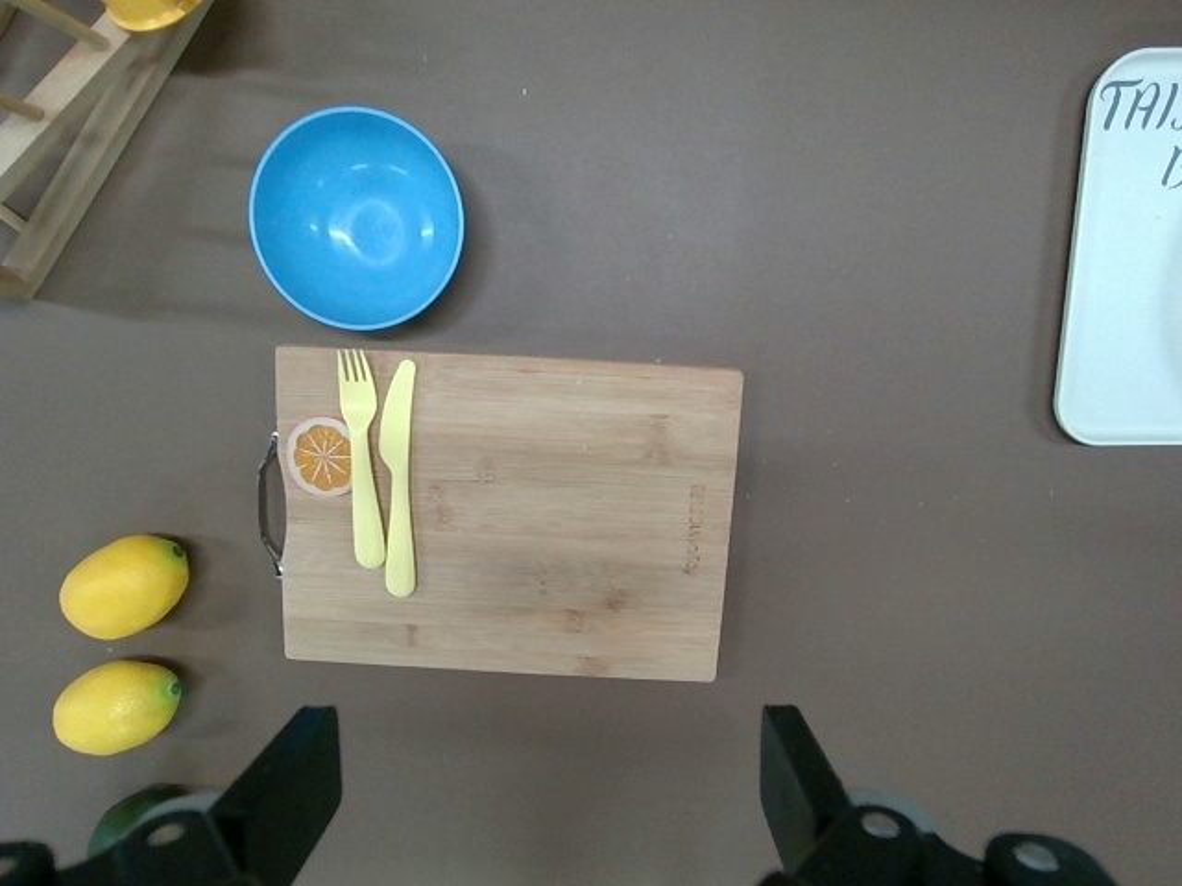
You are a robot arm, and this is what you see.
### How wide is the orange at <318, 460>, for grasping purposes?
The estimated width of the orange at <318, 460> is 4.5 cm.

